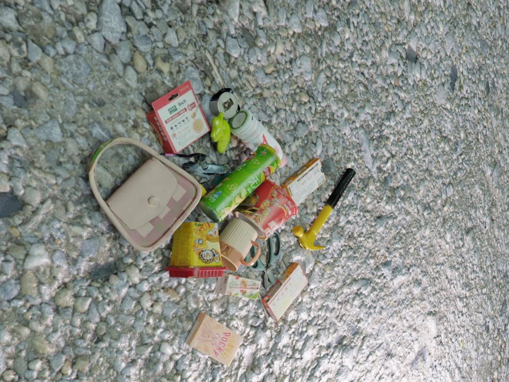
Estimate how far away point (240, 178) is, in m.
1.116
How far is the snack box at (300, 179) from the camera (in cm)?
138.0
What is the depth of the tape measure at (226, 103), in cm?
116.4
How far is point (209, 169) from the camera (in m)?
1.121
